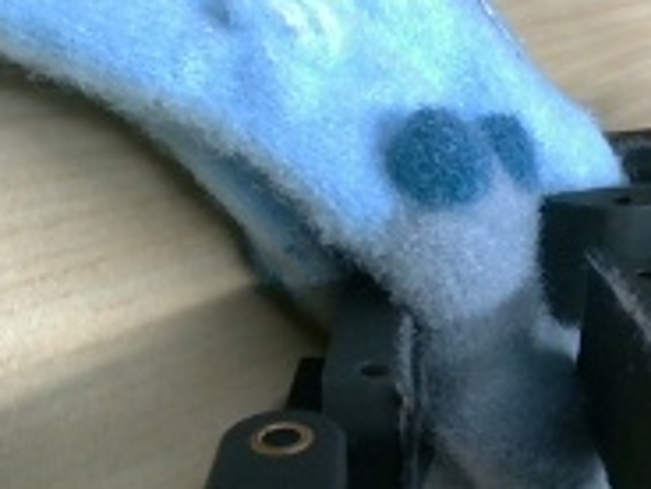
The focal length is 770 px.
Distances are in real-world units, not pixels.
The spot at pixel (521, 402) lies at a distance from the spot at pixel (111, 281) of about 1.9in.
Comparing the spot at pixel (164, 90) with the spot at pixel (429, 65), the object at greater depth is the spot at pixel (429, 65).
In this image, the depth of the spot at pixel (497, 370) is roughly 3.5in.
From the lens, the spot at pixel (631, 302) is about 3.0in away.
